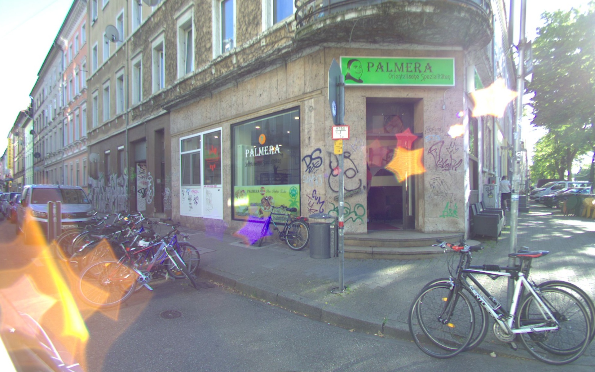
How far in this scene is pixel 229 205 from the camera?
9.14 m

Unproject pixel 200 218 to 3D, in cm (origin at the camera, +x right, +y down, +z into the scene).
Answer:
(-309, 109, 1034)

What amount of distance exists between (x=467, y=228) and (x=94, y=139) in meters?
21.9

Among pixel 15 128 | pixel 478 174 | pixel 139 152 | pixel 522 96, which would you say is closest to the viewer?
pixel 522 96

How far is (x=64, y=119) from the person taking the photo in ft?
87.3

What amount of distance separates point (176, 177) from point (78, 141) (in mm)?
18027

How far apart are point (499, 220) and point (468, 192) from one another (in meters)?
0.91

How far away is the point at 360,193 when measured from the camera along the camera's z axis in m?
6.58

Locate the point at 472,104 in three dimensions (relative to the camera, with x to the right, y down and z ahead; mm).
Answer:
(4429, -1943, 7631)

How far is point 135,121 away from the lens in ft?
48.8

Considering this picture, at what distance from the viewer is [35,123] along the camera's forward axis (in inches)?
1605

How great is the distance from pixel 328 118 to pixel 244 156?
3.42m

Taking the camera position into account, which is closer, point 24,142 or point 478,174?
point 478,174

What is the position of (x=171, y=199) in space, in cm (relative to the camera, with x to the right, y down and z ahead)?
(-473, 55, 1201)

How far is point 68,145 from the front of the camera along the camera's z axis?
86.4 ft

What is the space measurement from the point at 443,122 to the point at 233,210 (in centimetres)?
594

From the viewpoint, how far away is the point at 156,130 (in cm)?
1320

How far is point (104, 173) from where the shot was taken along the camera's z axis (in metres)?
18.7

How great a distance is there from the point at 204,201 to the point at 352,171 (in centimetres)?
560

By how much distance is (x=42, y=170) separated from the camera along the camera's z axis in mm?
36667

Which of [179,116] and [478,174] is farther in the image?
[179,116]

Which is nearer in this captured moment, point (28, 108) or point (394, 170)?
point (394, 170)

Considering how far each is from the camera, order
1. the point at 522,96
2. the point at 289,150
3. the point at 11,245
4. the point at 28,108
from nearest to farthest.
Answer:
1. the point at 522,96
2. the point at 11,245
3. the point at 289,150
4. the point at 28,108
